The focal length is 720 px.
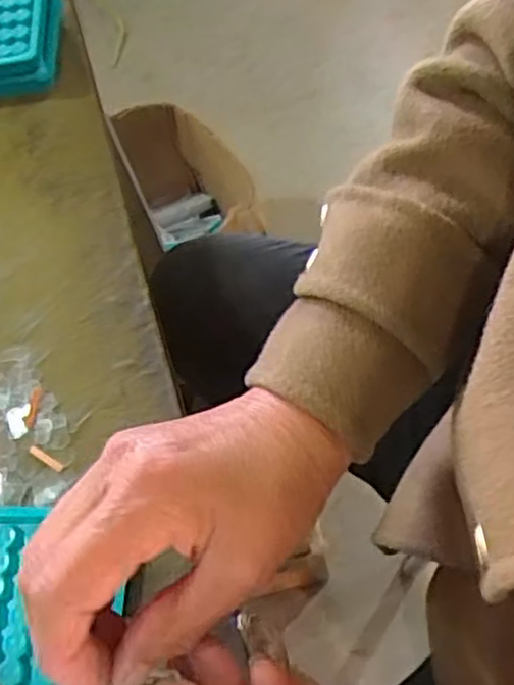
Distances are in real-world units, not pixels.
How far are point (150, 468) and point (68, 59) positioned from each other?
1.237 feet

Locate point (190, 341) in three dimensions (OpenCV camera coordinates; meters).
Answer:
(-0.044, -0.001, 0.480)

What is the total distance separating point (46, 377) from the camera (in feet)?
1.28

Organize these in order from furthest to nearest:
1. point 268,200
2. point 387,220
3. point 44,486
point 268,200, point 44,486, point 387,220

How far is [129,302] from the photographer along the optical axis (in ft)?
1.33

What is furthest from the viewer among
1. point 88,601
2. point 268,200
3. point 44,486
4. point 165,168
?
point 268,200

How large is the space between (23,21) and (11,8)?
0.02 metres

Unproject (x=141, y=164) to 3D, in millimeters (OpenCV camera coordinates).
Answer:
(-181, -281, 1129)

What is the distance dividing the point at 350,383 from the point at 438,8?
1.45 m

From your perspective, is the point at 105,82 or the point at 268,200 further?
the point at 105,82

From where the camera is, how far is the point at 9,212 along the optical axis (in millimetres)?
448

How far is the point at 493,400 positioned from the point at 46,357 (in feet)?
0.82

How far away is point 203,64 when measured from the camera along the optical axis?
59.29 inches

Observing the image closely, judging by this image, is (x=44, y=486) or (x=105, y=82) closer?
(x=44, y=486)

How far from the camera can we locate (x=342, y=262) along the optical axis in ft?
0.94

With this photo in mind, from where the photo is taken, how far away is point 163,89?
151.5cm

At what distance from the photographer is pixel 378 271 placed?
27.9 centimetres

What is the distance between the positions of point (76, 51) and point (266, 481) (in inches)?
15.49

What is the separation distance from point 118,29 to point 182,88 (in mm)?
191

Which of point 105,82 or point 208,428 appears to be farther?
point 105,82

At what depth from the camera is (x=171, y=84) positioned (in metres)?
1.51

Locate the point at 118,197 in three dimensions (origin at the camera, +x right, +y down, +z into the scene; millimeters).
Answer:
(-84, -89, 440)

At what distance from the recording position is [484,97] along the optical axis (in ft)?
0.98
